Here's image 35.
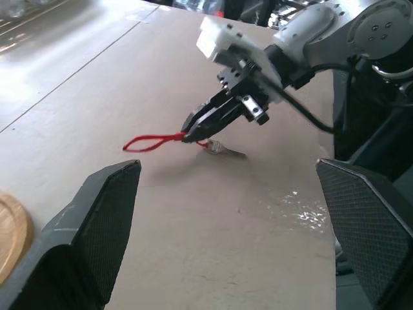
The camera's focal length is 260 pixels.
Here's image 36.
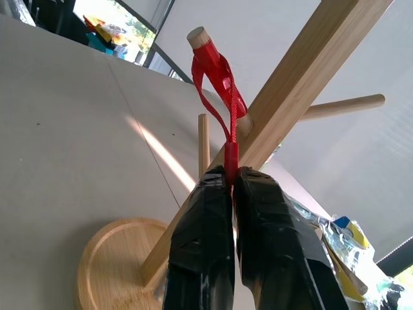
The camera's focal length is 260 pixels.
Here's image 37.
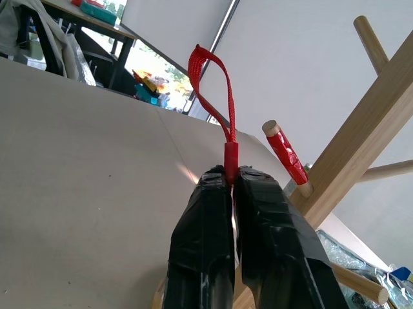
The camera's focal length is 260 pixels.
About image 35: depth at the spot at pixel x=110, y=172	7.7 cm.
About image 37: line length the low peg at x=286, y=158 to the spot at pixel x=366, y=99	5.8 cm.
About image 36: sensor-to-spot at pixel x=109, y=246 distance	20.3 cm.
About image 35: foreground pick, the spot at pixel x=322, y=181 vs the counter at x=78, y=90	The spot at pixel x=322, y=181.
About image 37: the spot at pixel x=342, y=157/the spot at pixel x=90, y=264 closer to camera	The spot at pixel x=342, y=157.
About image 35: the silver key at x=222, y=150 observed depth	29.4 cm.
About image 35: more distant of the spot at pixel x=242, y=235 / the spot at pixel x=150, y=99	The spot at pixel x=150, y=99.
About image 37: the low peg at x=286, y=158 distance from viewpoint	14.3 cm.
